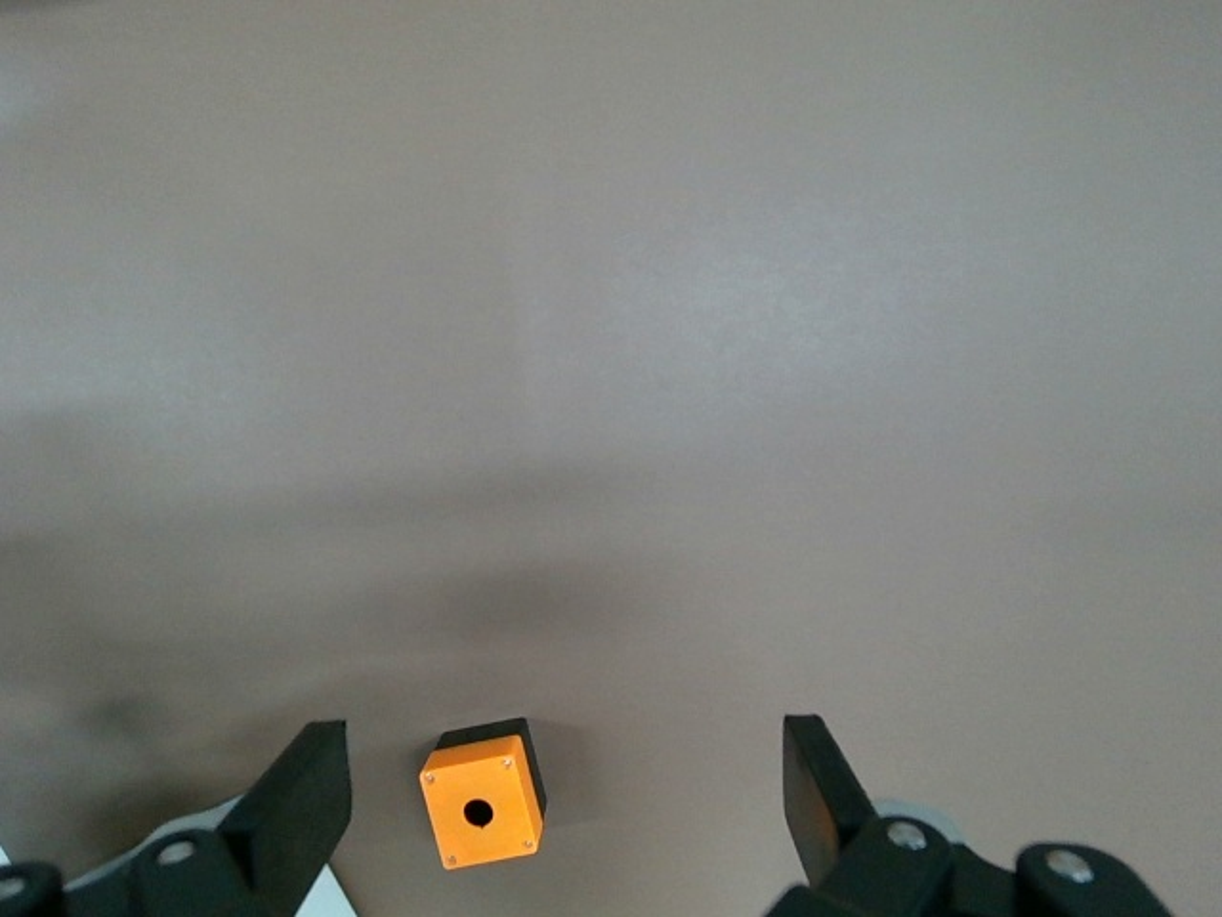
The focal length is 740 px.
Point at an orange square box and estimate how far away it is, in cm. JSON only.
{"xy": [484, 791], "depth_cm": 52.7}
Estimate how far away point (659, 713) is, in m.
0.58
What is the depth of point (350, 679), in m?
0.58
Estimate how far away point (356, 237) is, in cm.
54.8
